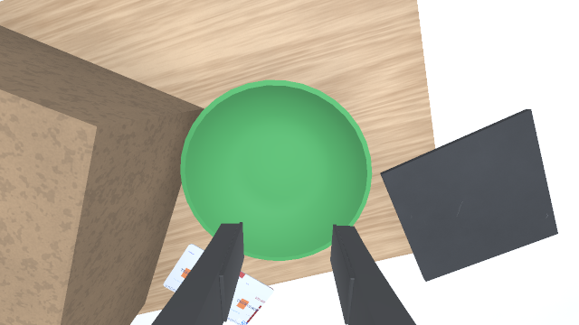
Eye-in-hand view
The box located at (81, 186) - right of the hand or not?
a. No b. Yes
a. No
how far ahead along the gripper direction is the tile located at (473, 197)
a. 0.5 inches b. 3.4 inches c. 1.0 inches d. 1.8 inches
b. 3.4 inches
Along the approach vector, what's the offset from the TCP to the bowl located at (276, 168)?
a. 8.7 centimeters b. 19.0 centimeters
a. 8.7 centimeters
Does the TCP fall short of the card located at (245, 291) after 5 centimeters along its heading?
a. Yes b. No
a. Yes
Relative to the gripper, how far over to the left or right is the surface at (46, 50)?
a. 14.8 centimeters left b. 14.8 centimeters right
a. 14.8 centimeters left
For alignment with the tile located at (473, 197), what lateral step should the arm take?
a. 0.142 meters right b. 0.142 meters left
a. 0.142 meters right
